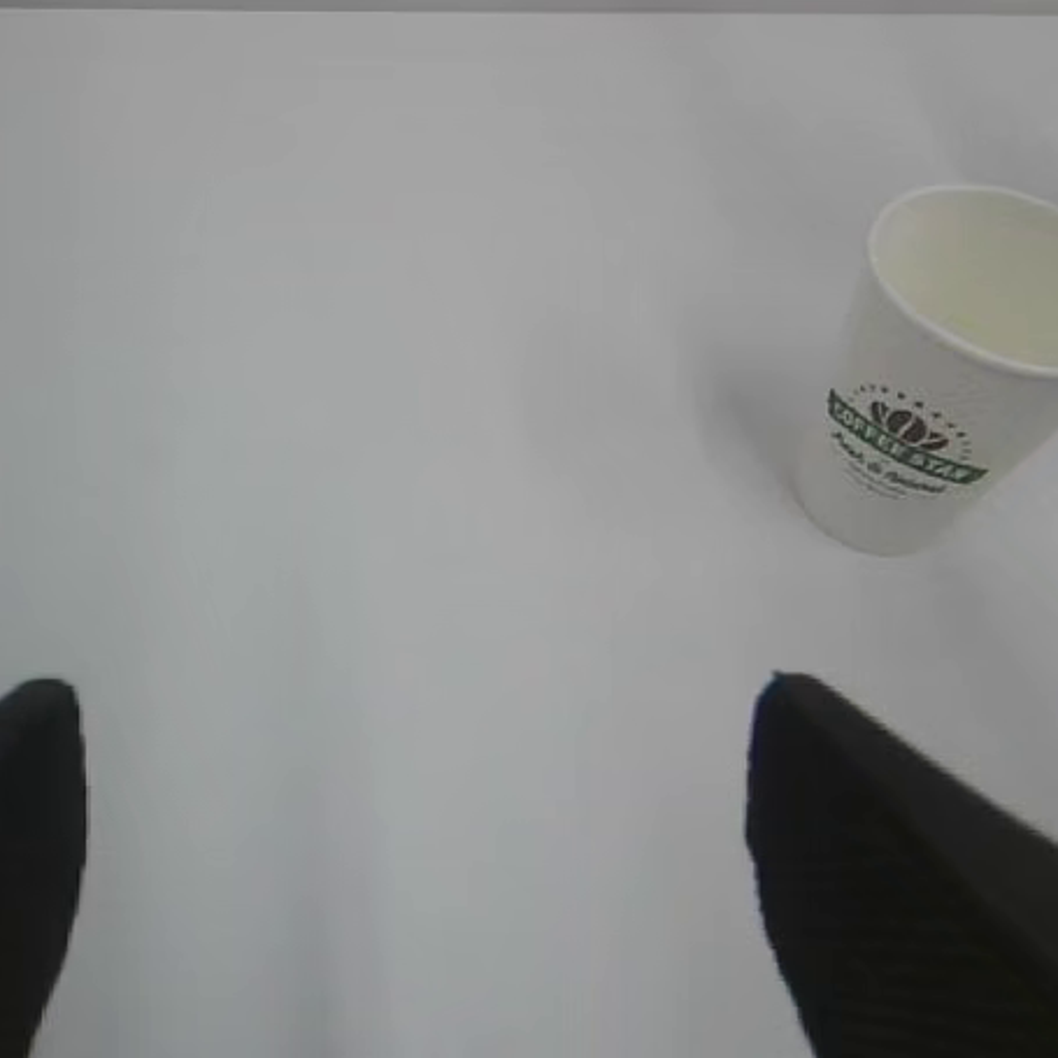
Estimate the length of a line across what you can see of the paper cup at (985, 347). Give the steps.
Physical size ≈ 12.9 cm
Edges: (913, 552), (1038, 199)
Size in the image = √((1038 - 913)² + (552 - 199)²) = 374 px
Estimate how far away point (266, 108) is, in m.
0.57
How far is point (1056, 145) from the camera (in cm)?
59.9
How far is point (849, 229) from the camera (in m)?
0.55
